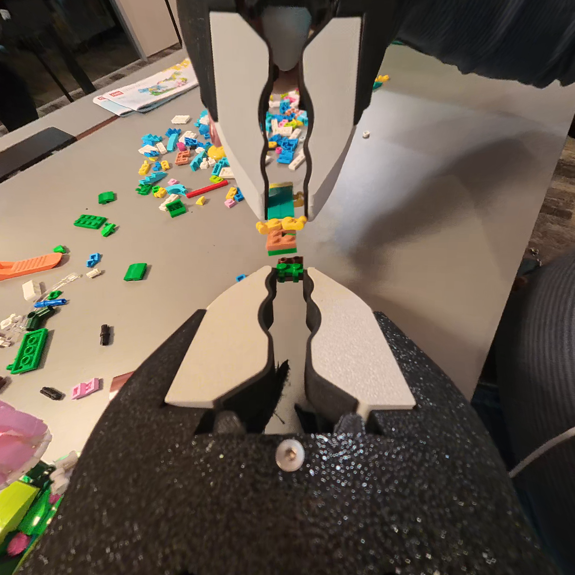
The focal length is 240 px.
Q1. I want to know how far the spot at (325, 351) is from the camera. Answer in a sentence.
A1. From where the picture was taken, the spot at (325, 351) is about 78 mm away.

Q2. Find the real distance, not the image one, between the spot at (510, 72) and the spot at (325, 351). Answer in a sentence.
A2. Measured in 3D, the distance from the spot at (510, 72) to the spot at (325, 351) is 290 mm.

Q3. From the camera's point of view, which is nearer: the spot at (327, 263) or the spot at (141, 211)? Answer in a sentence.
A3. Of the two, the spot at (327, 263) and the spot at (141, 211), the one nearest the camera is the spot at (327, 263).

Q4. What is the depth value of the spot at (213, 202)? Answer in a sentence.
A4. From the viewpoint of this photo, the spot at (213, 202) is 257 mm away.

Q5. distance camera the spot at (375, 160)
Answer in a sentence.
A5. In this image, the depth of the spot at (375, 160) is roughly 260 mm.

